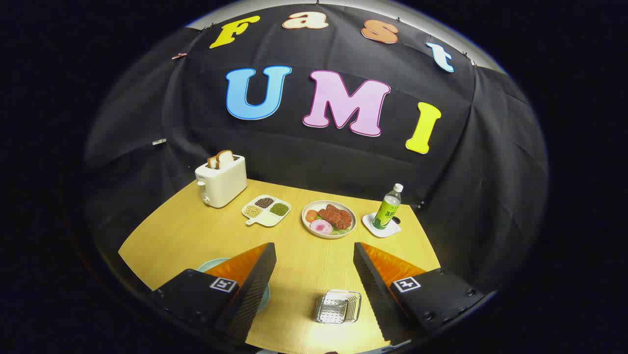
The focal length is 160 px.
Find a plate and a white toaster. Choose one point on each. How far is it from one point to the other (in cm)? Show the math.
Plate: at (319, 204), depth ≈ 65.3 cm
White toaster: at (221, 183), depth ≈ 51.8 cm
Difference in the image plane ≈ 37.6 cm
Depth difference = 65.3 - 51.8 = 13.5 cm
Total distance = √(difference in the image plane² + depth difference²) = √(37.6² + 13.5²) = 40.0 cm
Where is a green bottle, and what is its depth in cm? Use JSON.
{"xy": [391, 203], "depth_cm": 47.1}
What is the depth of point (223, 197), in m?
0.55
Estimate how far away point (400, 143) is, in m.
0.63
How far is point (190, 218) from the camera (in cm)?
45.4
